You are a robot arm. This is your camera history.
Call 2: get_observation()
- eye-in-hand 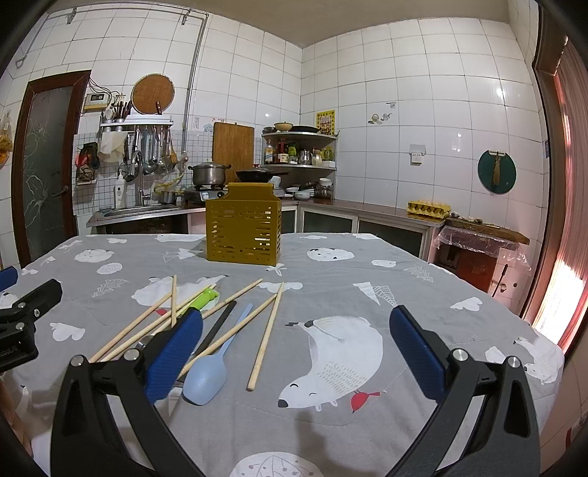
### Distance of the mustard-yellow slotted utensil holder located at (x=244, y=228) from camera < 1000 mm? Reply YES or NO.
YES

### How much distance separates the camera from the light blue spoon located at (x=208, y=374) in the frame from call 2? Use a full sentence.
Relative to the camera, the light blue spoon located at (x=208, y=374) in the frame from call 2 sits at a depth of 164 mm.

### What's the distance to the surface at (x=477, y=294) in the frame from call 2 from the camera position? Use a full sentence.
The distance from the camera to the surface at (x=477, y=294) in the frame from call 2 is 315 mm.

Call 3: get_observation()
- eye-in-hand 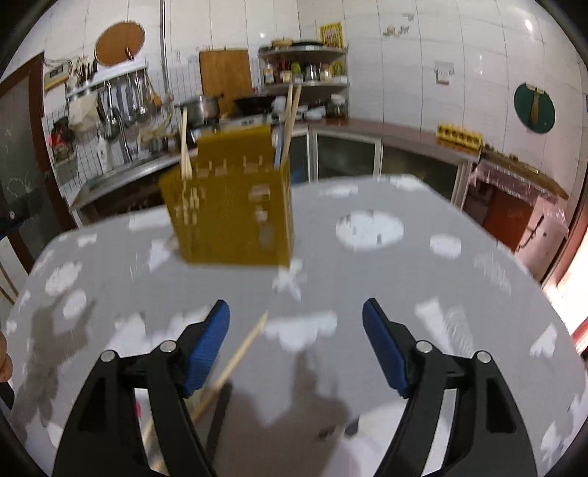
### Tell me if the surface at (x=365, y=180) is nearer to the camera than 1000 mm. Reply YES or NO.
YES

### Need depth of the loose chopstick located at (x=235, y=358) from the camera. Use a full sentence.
The loose chopstick located at (x=235, y=358) is at a depth of 187 mm.

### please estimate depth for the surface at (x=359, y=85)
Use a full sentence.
The surface at (x=359, y=85) appears at a camera distance of 1522 mm.

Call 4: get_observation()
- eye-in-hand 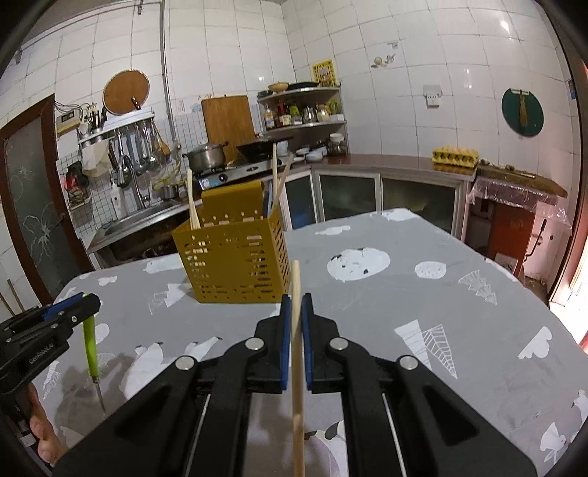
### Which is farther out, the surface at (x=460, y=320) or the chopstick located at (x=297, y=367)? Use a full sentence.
Between the surface at (x=460, y=320) and the chopstick located at (x=297, y=367), the object deeper in the scene is the surface at (x=460, y=320).

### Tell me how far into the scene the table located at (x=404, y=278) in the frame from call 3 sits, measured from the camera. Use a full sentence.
The depth at the table located at (x=404, y=278) in the frame from call 3 is 257 mm.

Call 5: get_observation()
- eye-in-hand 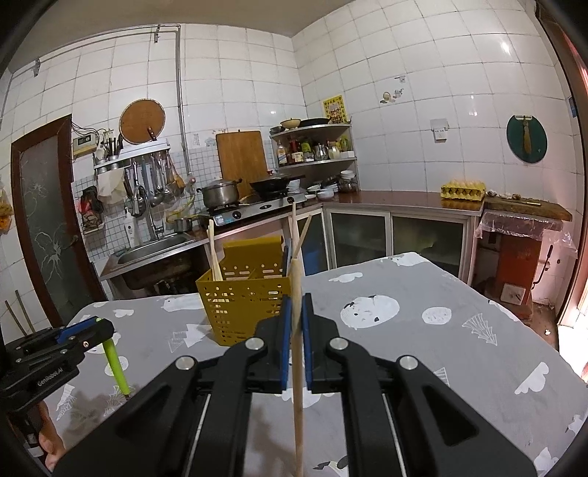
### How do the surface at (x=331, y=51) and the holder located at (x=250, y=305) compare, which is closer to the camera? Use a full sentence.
Between the surface at (x=331, y=51) and the holder located at (x=250, y=305), the one closer to the camera is the holder located at (x=250, y=305).

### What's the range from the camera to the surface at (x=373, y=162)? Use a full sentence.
From the look of it, the surface at (x=373, y=162) is 1834 mm from the camera.

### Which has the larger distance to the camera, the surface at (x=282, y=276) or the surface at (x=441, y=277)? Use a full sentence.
Depth comparison of the surface at (x=282, y=276) and the surface at (x=441, y=277): the farther is the surface at (x=441, y=277).

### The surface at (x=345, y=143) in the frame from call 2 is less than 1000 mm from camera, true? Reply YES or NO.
NO

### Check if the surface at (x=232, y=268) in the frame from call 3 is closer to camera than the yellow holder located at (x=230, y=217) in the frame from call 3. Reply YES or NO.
NO

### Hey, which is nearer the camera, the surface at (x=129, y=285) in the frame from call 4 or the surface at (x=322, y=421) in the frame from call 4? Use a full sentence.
In the comparison between the surface at (x=129, y=285) in the frame from call 4 and the surface at (x=322, y=421) in the frame from call 4, the closer to the camera is the surface at (x=322, y=421) in the frame from call 4.

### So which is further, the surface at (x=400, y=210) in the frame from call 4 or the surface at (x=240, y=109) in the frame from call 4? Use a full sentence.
Of the pair the surface at (x=400, y=210) in the frame from call 4 and the surface at (x=240, y=109) in the frame from call 4, the one farther out is the surface at (x=240, y=109) in the frame from call 4.

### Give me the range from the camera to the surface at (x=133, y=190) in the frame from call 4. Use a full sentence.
The surface at (x=133, y=190) in the frame from call 4 lies at roughly 1273 mm from the camera.

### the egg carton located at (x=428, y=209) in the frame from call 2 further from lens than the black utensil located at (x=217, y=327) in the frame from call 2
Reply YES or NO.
YES

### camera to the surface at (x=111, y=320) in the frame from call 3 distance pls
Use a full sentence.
The depth at the surface at (x=111, y=320) in the frame from call 3 is 214 mm.

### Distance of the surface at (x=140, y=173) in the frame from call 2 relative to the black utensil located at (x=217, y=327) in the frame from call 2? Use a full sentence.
A string stretched from the black utensil located at (x=217, y=327) in the frame from call 2 to the surface at (x=140, y=173) in the frame from call 2 would measure 1586 mm.

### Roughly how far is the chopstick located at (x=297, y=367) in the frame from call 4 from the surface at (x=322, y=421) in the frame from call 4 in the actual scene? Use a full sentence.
The 3D distance between the chopstick located at (x=297, y=367) in the frame from call 4 and the surface at (x=322, y=421) in the frame from call 4 comes to 118 mm.

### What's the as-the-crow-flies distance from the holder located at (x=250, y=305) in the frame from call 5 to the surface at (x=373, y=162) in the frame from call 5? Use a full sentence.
The Euclidean distance from the holder located at (x=250, y=305) in the frame from call 5 to the surface at (x=373, y=162) in the frame from call 5 measures 1867 mm.

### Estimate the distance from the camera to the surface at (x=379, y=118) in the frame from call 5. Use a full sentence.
The depth of the surface at (x=379, y=118) in the frame from call 5 is 1624 mm.

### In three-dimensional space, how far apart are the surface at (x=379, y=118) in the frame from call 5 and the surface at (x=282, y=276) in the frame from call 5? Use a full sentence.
From the surface at (x=379, y=118) in the frame from call 5 to the surface at (x=282, y=276) in the frame from call 5 it is 1827 mm.

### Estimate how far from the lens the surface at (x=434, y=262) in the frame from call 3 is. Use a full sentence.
The picture puts the surface at (x=434, y=262) in the frame from call 3 at a depth of 274 mm.

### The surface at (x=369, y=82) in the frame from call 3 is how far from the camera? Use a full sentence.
The surface at (x=369, y=82) in the frame from call 3 has a depth from the camera of 1443 mm.

